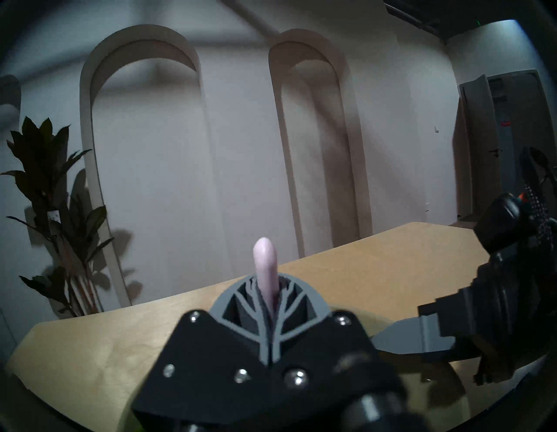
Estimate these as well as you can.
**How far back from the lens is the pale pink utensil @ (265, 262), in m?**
0.1 m

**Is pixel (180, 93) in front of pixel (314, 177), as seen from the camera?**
yep

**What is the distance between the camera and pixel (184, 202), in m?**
1.6 m

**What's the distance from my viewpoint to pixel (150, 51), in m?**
1.4 m

